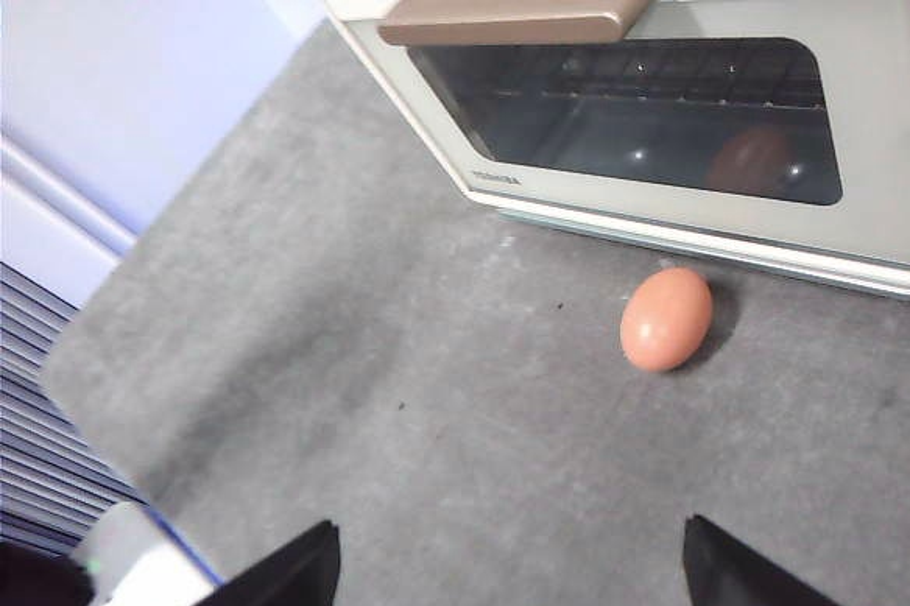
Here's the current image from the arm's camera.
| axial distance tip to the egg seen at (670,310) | 0.237 meters |
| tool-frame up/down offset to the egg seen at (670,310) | down by 0.027 meters |
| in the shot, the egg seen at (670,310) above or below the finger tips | above |
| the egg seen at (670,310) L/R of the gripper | right |
